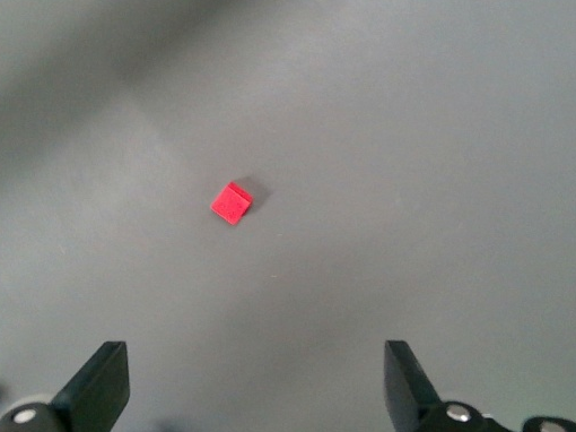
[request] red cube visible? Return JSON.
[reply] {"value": true}
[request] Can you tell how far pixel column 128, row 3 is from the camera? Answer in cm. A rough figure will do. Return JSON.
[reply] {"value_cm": 52}
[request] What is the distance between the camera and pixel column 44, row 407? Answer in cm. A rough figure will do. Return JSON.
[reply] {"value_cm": 11}
